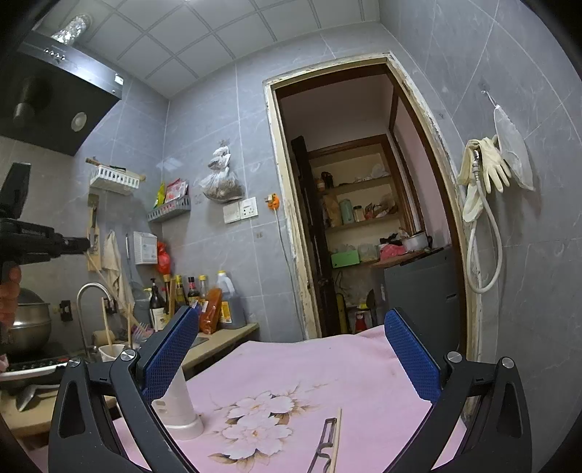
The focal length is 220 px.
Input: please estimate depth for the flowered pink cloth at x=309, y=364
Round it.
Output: Maybe 0.43 m.
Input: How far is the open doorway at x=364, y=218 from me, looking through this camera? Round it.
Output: 2.08 m or so.
